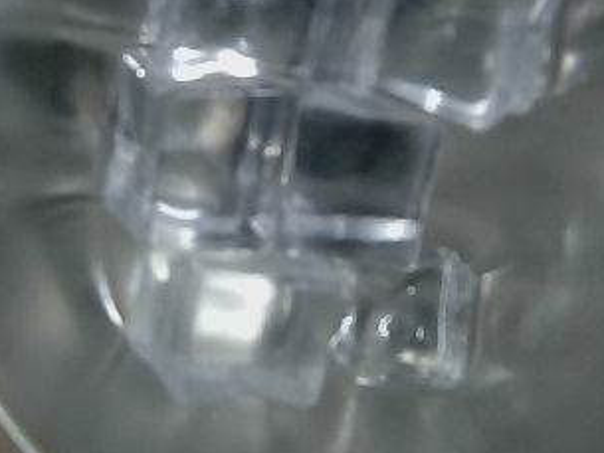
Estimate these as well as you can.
Prompt: What is the distance between the camera and the spot at (103, 343)?
Response: Roughly 6.9in.

Prompt: What's the camera's distance to the spot at (599, 406)?
Response: It's about 6.4in away.

Prompt: I'm trying to tell which is farther from the camera, the spot at (38, 426) or the spot at (62, 325).
Response: Farther: the spot at (62, 325)

Prompt: Estimate how far from the lens the spot at (601, 418) is.
Response: Close to 6.3in.

Prompt: Say the depth of the spot at (4, 303).
Response: Estimated at 6.5in.

Prompt: Report the depth value at the spot at (131, 394).
Response: The spot at (131, 394) sits about 6.6in away.

Prompt: Give me the direct distance from the spot at (601, 418) to the spot at (4, 303).
Response: Best guess: 4.2in.

